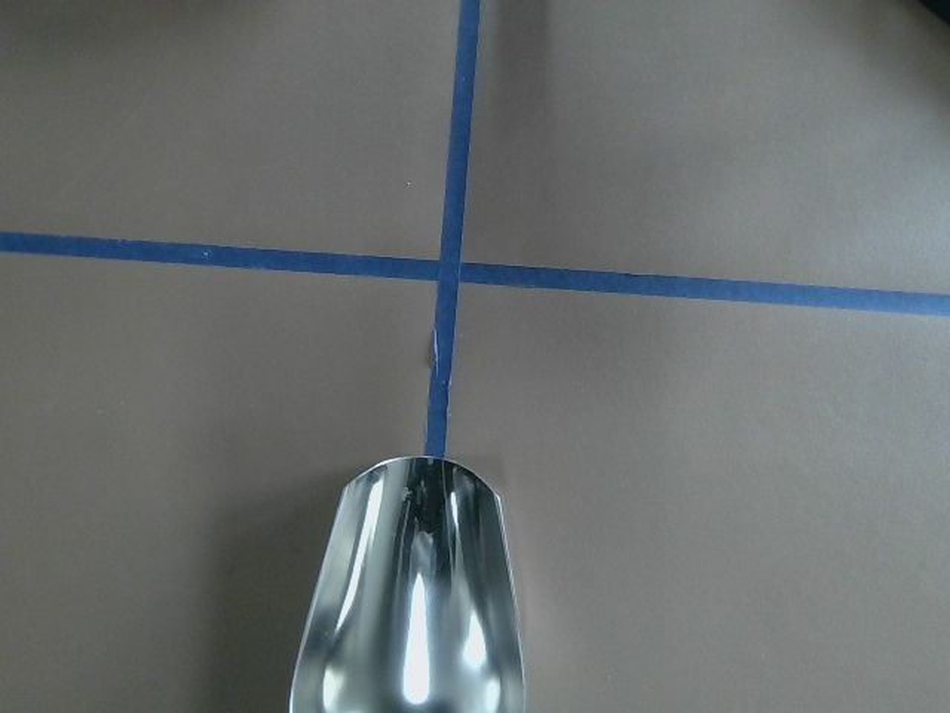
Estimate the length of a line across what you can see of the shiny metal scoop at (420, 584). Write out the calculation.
Real span ≈ 8.7 cm
Edges: (316, 584), (512, 584)
Span in pixels = 512 − 316 = 196 px
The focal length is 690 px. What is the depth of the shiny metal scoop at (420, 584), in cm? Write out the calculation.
Distance = focal length × real span / span in pixels = 690 × 8.7 / 196 = 30.6 cm
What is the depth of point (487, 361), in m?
0.330
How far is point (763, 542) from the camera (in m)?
0.324
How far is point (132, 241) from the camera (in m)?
0.336
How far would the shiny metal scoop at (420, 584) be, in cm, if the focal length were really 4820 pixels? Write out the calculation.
Distance = focal length × real span / span in pixels = 4820 × 8.7 / 196 = 213.9 cm
